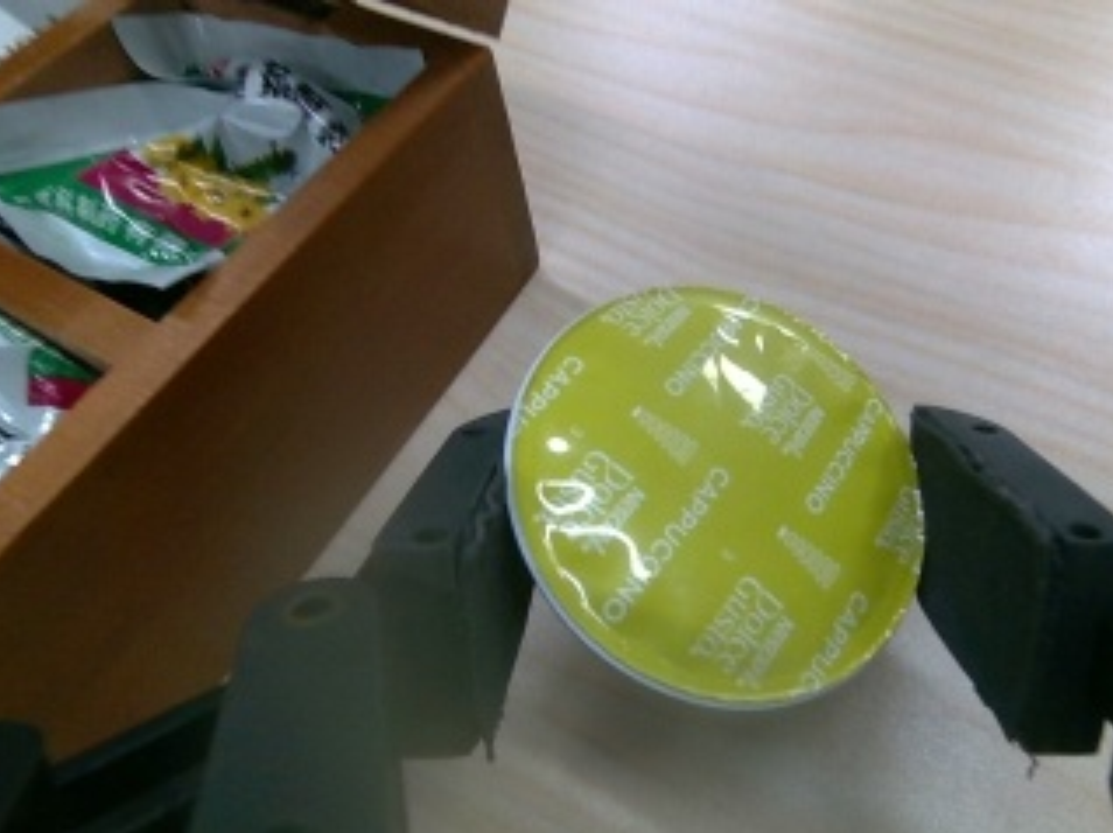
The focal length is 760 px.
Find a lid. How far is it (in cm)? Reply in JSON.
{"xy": [715, 498], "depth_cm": 8.1}
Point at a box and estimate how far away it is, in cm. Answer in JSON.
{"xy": [180, 498], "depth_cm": 9.8}
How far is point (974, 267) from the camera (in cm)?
15.8
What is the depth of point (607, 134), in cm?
18.0
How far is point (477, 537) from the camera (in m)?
0.074
